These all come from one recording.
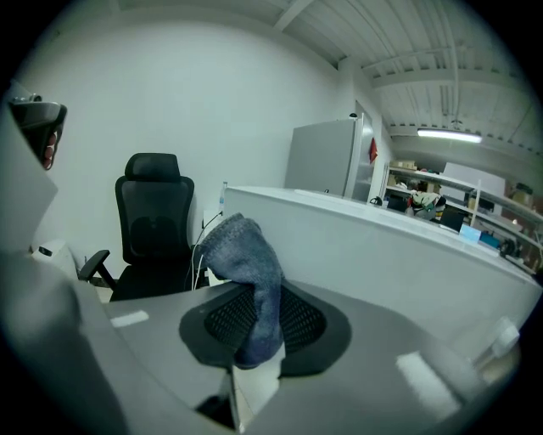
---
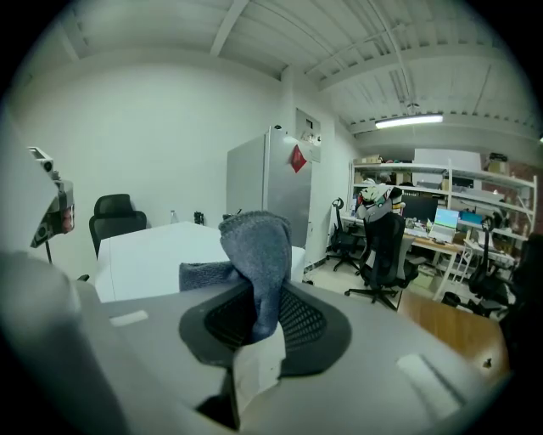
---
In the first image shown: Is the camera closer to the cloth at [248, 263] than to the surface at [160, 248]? Yes.
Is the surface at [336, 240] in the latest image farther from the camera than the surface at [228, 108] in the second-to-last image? Yes.
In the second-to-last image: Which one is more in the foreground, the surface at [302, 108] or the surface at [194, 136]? The surface at [194, 136].
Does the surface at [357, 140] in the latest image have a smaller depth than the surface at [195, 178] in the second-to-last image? No.
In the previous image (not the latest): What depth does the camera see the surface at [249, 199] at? 12.1cm.
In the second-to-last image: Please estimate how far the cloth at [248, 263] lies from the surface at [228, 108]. 109.2cm.
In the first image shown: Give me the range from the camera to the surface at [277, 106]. 89.3cm.
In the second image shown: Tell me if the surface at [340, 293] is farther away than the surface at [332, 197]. No.
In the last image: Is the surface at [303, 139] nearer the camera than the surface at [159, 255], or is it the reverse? The surface at [159, 255].
